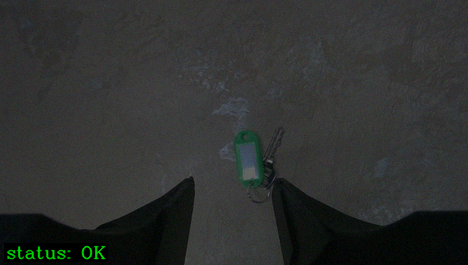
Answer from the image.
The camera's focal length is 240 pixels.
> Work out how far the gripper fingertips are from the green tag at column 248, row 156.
6.0 centimeters
